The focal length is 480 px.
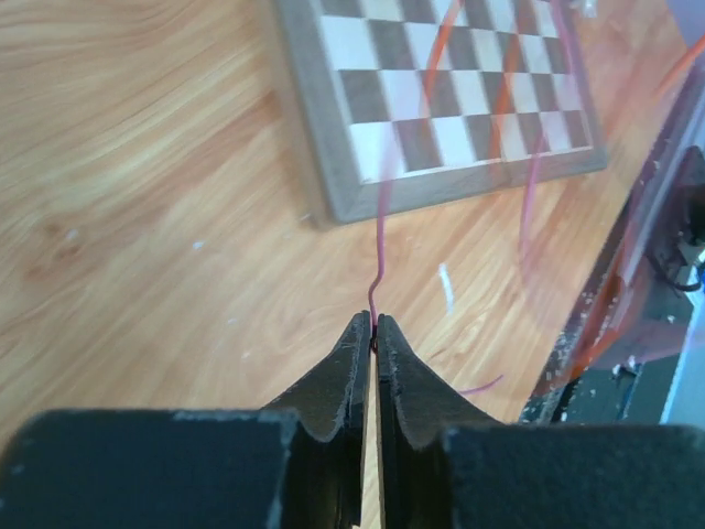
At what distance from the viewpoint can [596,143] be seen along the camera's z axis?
0.394 meters

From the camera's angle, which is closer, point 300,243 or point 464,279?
point 300,243

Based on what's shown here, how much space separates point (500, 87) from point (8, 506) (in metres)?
0.356

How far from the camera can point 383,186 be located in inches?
10.43

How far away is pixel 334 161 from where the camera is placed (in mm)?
250

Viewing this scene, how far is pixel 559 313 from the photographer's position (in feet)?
1.229

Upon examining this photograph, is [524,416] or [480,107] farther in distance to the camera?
[524,416]

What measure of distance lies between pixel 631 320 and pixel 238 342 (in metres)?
0.370

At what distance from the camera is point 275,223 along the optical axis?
0.255m

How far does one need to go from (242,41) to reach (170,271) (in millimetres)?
131

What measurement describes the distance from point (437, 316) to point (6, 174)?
234mm

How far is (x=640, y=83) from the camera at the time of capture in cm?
50.9

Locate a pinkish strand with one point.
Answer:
(379, 265)

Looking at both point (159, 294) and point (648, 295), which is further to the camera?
point (648, 295)

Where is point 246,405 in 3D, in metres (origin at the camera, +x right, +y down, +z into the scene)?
(-0.052, 0.068, 0.234)

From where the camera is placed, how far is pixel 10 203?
19.6 centimetres

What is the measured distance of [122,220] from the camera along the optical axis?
8.51 inches

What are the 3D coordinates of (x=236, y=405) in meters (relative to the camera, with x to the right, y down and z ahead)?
(-0.056, 0.068, 0.231)
